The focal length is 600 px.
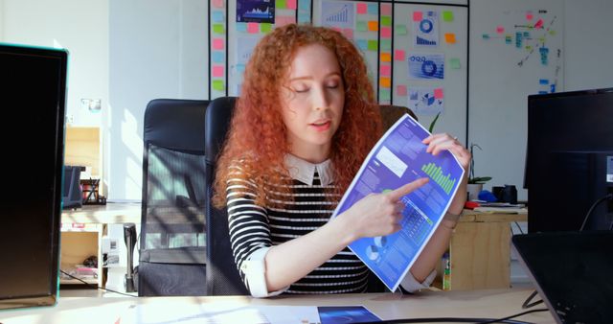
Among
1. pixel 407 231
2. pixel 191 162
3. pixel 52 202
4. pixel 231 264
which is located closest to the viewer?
pixel 52 202

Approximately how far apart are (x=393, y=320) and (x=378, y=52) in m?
3.40

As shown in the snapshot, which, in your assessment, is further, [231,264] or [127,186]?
[127,186]

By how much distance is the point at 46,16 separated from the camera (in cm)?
534

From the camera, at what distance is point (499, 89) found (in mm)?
4250

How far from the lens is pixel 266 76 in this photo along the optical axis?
4.19ft

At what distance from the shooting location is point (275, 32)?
130 cm

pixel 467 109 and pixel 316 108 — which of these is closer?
pixel 316 108

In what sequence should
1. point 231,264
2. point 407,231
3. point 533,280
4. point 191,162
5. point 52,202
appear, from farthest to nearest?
point 191,162 > point 231,264 > point 407,231 > point 533,280 > point 52,202

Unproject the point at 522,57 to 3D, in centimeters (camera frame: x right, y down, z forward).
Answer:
(153, -74, 425)

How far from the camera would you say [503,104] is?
13.9 ft

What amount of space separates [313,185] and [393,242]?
29cm

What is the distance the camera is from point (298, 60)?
4.05 ft

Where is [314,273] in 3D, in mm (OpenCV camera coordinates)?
(17, 231, 1246)

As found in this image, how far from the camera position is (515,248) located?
0.85m

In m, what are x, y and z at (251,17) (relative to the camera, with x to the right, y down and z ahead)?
(-0.36, -0.95, 3.98)

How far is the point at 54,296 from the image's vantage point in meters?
0.69

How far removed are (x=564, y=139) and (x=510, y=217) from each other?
1.40 m

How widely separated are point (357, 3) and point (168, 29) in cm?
128

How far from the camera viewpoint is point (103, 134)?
5.00 meters

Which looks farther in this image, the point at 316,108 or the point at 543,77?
the point at 543,77

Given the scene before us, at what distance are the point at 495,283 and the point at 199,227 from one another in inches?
48.7

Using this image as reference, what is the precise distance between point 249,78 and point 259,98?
6 cm
